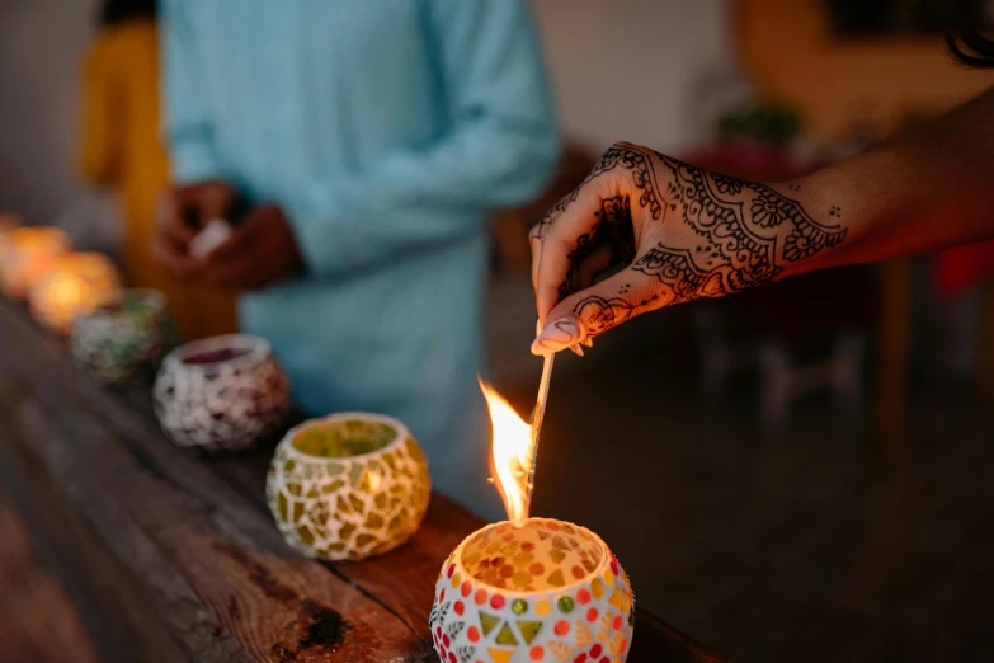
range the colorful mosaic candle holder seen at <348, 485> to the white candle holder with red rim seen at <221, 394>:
181 mm.
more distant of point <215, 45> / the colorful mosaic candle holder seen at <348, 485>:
Point <215, 45>.
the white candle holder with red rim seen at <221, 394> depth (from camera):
834 mm.
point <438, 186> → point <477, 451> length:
252 mm.
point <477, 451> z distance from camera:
1047 mm.
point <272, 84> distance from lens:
957 mm.
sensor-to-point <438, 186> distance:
923 mm.
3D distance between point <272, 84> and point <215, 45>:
70 mm.
